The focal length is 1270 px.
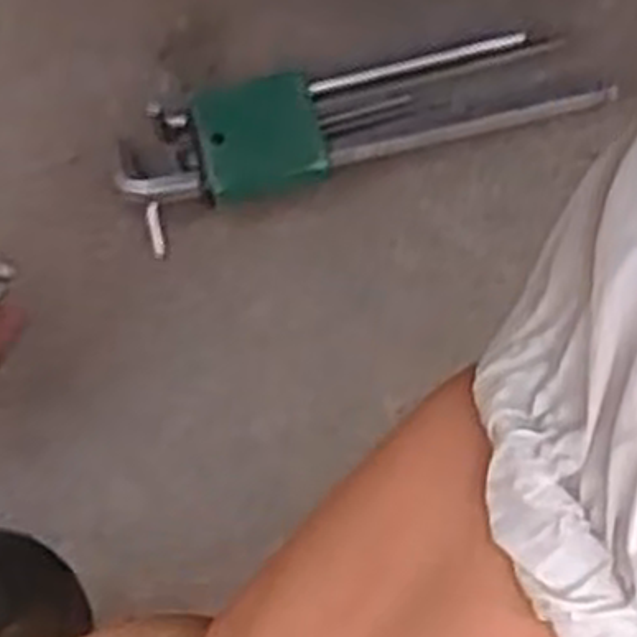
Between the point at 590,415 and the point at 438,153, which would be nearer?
the point at 590,415

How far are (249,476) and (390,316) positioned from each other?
87 mm

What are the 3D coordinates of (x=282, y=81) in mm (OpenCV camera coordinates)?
(-15, -96, 527)

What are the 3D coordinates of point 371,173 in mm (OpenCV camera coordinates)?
(22, -61, 545)

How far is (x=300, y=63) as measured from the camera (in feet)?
1.80

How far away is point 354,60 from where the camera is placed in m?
0.55

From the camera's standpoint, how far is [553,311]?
219 mm

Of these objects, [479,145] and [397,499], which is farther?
[479,145]

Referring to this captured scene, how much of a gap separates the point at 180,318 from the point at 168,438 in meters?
0.05

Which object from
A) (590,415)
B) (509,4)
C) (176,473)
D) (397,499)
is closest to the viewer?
(590,415)

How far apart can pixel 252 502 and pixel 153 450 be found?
47mm

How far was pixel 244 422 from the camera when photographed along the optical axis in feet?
1.69

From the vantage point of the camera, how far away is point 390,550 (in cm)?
22.1

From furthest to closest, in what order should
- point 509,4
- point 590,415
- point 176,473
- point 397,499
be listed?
point 509,4
point 176,473
point 397,499
point 590,415

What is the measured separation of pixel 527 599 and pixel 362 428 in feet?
1.00

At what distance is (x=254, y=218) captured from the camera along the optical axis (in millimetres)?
543

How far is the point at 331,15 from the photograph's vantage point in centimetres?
56.3

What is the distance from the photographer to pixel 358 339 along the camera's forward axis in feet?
1.71

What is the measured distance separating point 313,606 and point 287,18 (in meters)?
0.38

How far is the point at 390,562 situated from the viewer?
8.64 inches

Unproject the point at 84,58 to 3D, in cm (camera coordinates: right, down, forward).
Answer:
(-10.2, -11.3, 56.8)

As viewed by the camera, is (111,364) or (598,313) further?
(111,364)
